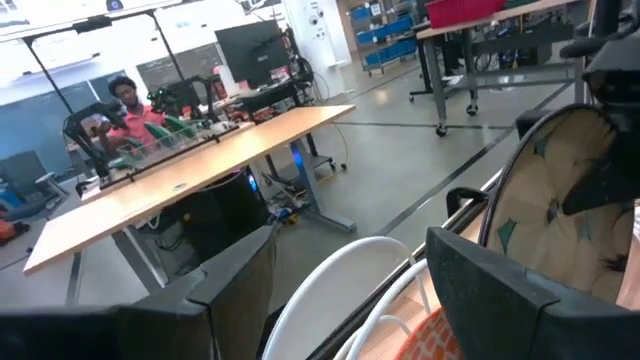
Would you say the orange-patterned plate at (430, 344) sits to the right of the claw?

yes

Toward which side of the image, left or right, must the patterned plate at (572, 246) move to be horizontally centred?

left

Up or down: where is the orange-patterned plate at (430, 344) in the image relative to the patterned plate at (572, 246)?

down

